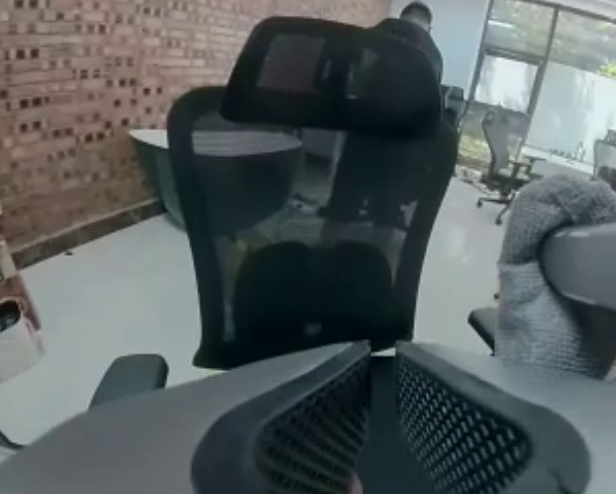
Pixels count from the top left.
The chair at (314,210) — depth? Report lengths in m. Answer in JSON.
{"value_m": 0.50}
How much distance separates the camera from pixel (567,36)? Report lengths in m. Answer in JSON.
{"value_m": 2.05}
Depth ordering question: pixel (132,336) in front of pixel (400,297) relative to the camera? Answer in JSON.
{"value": false}
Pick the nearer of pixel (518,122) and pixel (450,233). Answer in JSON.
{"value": "pixel (450,233)"}
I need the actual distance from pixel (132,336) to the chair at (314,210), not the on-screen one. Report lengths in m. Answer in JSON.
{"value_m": 1.12}
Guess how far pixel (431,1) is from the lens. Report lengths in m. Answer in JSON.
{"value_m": 2.59}
